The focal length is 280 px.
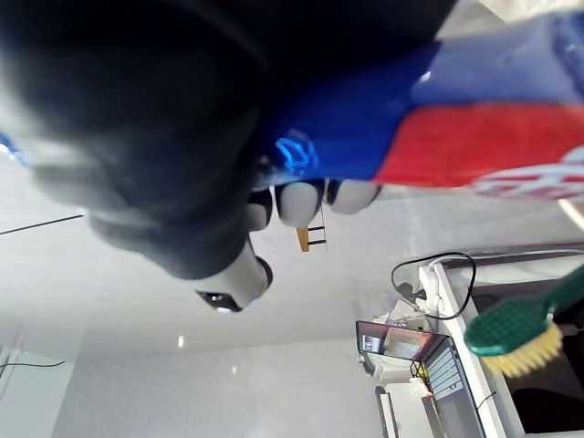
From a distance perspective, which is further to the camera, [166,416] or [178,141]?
[166,416]

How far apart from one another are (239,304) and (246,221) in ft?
0.141

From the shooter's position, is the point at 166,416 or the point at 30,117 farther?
the point at 166,416

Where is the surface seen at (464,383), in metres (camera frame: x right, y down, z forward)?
(0.415, 0.358, 0.632)

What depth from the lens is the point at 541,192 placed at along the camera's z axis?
0.078 metres

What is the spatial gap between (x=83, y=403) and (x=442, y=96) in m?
2.137

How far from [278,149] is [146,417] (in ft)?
5.995

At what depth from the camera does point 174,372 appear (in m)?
1.514

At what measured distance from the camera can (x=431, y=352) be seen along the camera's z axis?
0.815 m

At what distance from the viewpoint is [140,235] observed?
70mm

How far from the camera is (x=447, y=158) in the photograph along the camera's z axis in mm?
67

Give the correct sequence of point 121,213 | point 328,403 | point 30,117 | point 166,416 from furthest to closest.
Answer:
point 166,416
point 328,403
point 121,213
point 30,117

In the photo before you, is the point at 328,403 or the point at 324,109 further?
the point at 328,403

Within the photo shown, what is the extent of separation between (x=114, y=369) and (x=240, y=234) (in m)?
1.979

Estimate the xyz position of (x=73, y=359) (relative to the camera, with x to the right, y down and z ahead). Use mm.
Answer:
(-1266, 790, 1647)

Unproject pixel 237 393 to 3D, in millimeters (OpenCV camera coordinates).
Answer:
(-233, 831, 1386)

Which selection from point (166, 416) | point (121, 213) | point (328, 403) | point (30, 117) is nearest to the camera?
point (30, 117)

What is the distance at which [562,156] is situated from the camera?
62mm

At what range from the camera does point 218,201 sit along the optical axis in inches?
2.70

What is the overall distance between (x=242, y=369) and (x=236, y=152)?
62.34 inches

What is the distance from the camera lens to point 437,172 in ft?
0.239

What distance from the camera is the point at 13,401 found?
1585 mm
